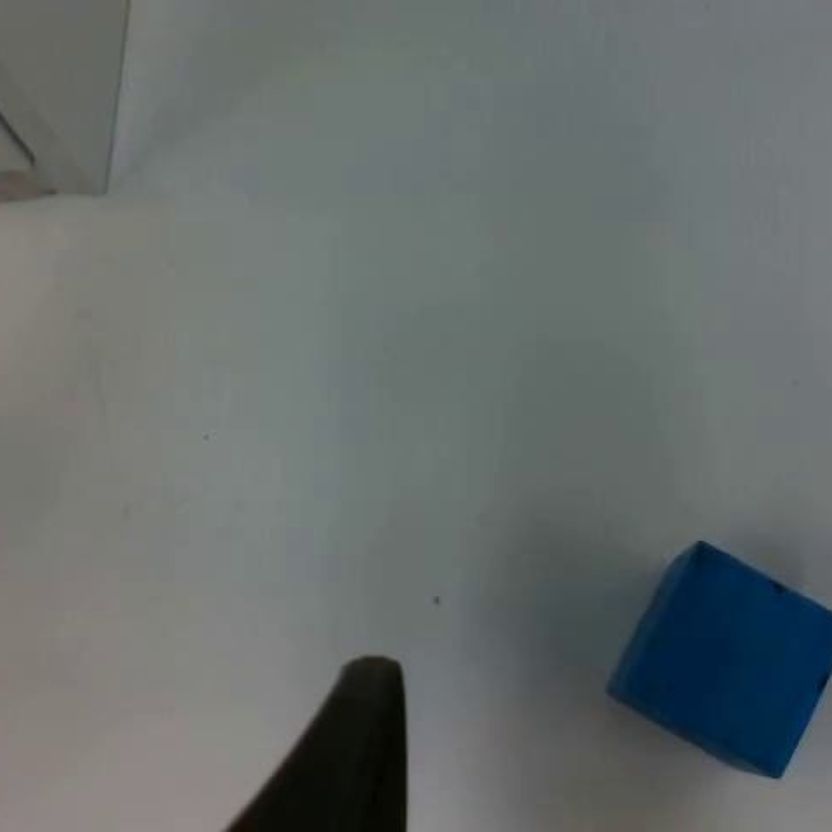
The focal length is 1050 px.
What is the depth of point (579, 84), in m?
0.41
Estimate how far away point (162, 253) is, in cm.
39.9
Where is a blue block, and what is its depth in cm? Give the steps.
Location: (727, 663)
Opposite edges: (688, 739), (774, 580)
Span in the image = √((774 - 688)² + (739 - 580)²) = 181 px
True span ≈ 5.2 cm
Distance from the camera = focal length · true span / span in the image = 1050 · 5.2 / 181 = 30.2 cm
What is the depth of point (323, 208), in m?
0.40
